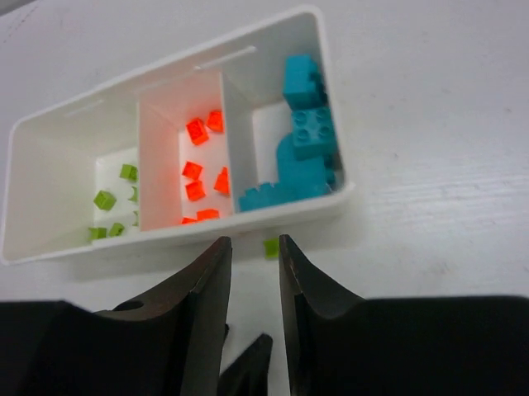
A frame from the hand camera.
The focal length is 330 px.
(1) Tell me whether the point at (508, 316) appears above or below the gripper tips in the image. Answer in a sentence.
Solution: The point at (508, 316) appears below the gripper tips in the image.
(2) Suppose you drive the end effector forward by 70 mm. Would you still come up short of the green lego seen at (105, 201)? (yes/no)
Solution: Yes
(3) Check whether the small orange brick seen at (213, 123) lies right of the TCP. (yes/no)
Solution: No
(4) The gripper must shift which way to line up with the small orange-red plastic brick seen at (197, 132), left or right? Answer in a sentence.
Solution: To center on the small orange-red plastic brick seen at (197, 132), the arm must translate left.
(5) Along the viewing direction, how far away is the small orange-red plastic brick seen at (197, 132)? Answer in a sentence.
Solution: Looking through the camera, the small orange-red plastic brick seen at (197, 132) is about 331 mm away.
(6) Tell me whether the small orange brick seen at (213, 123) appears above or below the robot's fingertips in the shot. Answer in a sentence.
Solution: In the shot, the small orange brick seen at (213, 123) is above the robot's fingertips.
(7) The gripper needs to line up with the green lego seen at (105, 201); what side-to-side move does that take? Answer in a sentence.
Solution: The lateral move that lines the hand up with the green lego seen at (105, 201) is 171 mm to the left.
